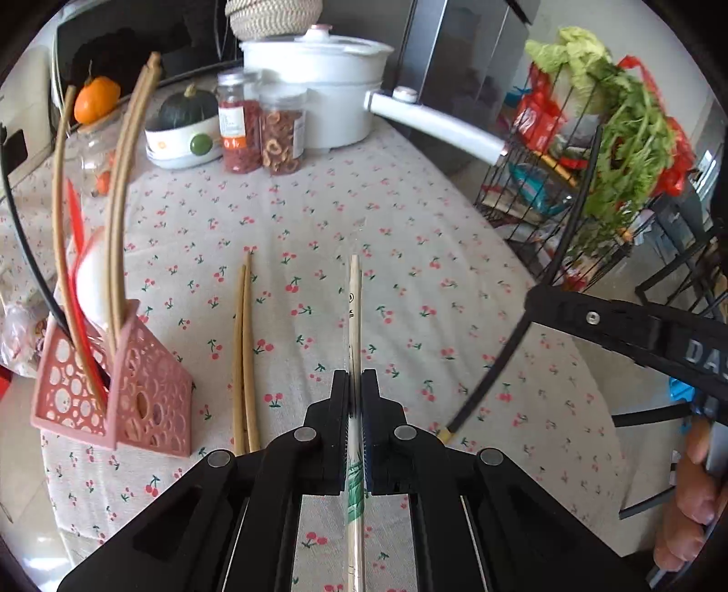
I'd like to know which is nearer the camera: the surface at <275, 462> or the surface at <489, 262>. Answer in a sentence.
Answer: That's the surface at <275, 462>.
Along the optical axis, what's the offset from the surface at <181, 463> to the surface at <411, 327>? Round it. Answer in a sentence.
Answer: I'd say 0.09 m.
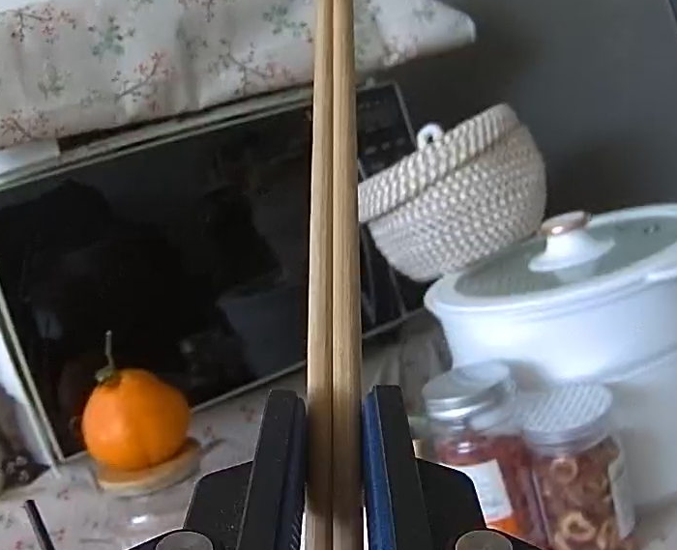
I'd like to know which is nearer the camera: the surface at <471, 415> or the surface at <243, 120>. Answer in a sentence.
Answer: That's the surface at <471, 415>.
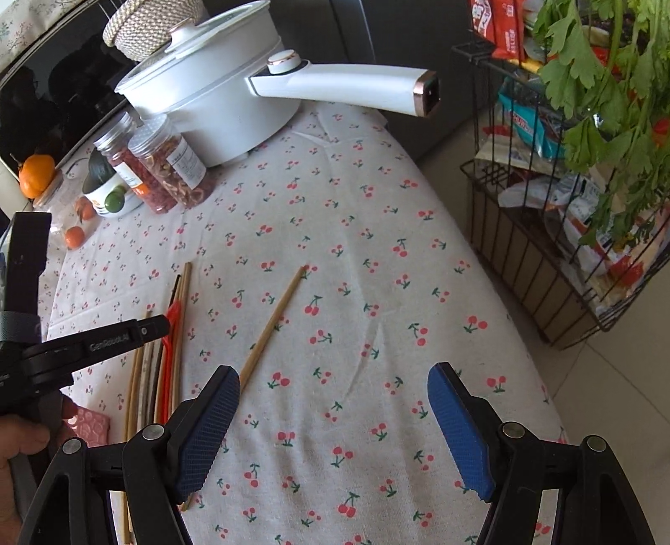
I'd like to know which is nearer the camera: the surface at <109, 280> or the surface at <230, 32>. Answer in a sentence.
Answer: That's the surface at <230, 32>.
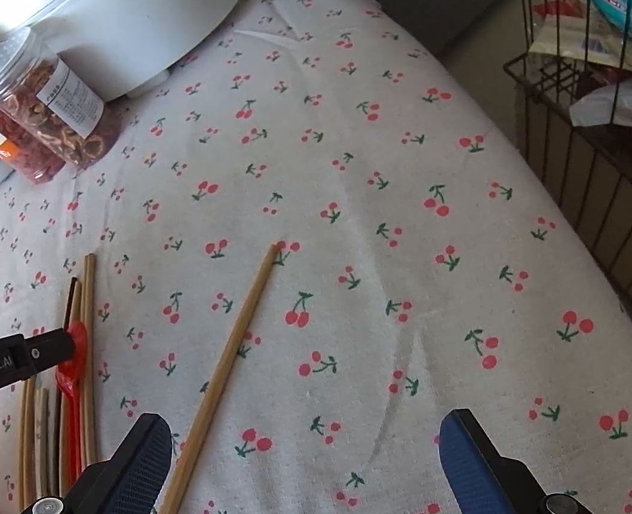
I'd like to know which is nearer the camera: the surface at <302, 361> or the surface at <0, 241>. Answer in a sentence.
Answer: That's the surface at <302, 361>.
